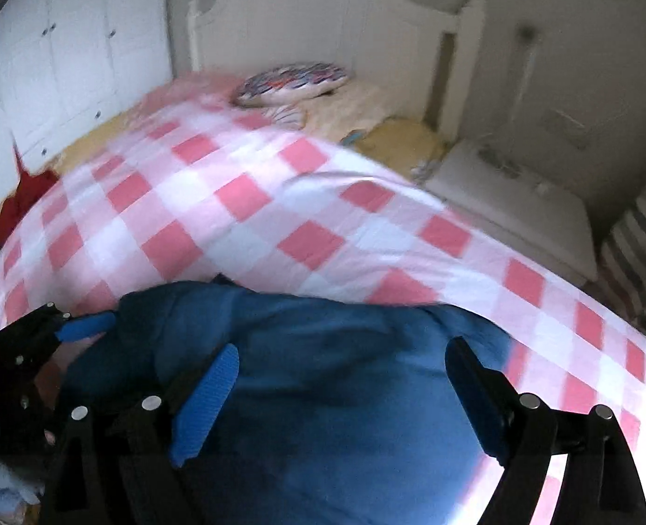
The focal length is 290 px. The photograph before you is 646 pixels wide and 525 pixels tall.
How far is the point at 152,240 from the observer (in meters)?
0.291

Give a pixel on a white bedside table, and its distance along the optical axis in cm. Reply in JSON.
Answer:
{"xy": [520, 202], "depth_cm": 63.0}

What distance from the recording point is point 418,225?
332mm

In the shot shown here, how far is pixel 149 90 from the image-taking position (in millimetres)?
1479

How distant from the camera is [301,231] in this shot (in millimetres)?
323

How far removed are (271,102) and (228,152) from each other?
491 millimetres

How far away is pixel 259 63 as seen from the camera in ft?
3.640

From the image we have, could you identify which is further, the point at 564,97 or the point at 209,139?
the point at 564,97

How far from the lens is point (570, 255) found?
1.682ft

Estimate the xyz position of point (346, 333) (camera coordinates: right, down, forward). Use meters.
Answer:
(0.015, 0.047, 0.187)

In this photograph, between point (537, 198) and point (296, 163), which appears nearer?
point (296, 163)

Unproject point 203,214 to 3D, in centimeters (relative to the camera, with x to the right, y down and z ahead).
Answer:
(-14.6, -5.8, 32.8)

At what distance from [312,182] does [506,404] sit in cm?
36.2

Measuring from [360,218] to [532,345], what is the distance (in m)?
0.243

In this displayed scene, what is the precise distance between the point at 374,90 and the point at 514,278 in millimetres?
839

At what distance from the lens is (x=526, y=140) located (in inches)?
27.83

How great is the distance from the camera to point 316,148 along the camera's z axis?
414 mm

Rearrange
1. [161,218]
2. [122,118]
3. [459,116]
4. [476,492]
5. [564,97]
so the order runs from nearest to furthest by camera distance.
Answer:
[476,492], [161,218], [564,97], [459,116], [122,118]
